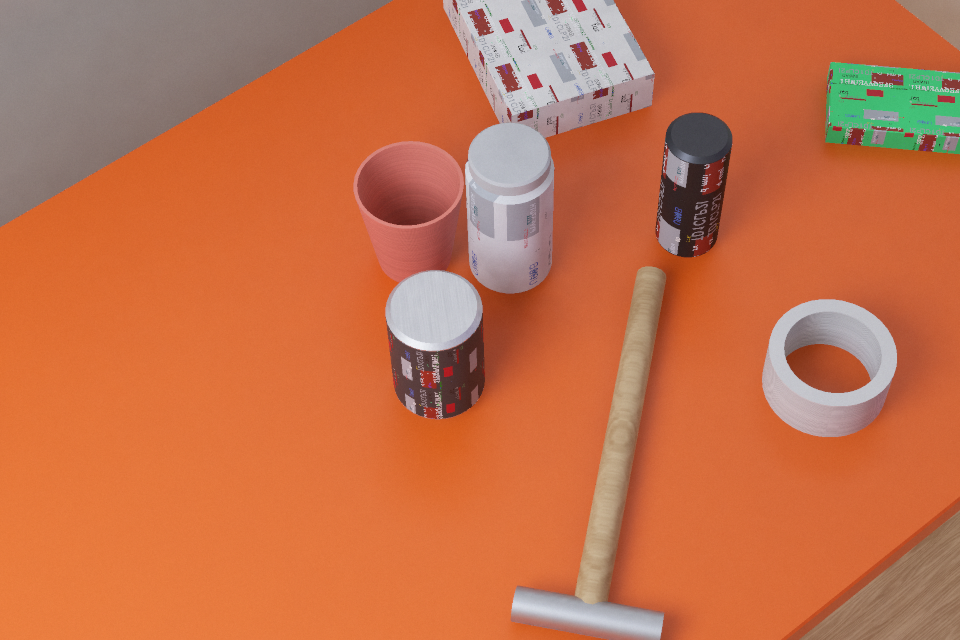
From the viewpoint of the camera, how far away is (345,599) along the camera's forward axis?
1304 mm

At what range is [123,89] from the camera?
1.773 metres

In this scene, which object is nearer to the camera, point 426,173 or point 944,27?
point 426,173

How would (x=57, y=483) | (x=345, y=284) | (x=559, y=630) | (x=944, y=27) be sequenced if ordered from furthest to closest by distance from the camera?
(x=944, y=27)
(x=345, y=284)
(x=57, y=483)
(x=559, y=630)

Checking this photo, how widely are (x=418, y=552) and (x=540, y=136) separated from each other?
336 mm

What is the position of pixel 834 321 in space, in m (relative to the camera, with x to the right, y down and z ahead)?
(0.284, 0.001, 1.391)

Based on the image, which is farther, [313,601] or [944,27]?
[944,27]

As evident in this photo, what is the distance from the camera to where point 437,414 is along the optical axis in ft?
4.519

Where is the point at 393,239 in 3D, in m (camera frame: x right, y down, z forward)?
(-0.069, -0.065, 1.393)

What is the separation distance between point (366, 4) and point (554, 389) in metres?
0.695

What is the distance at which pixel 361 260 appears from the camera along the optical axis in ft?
4.844

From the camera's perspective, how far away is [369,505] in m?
1.347

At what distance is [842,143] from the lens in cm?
153.4

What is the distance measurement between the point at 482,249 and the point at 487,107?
8.17 inches

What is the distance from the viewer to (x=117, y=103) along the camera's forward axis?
1.781m

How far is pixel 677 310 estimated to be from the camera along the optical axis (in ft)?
4.730

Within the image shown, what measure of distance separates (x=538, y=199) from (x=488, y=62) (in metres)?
0.230
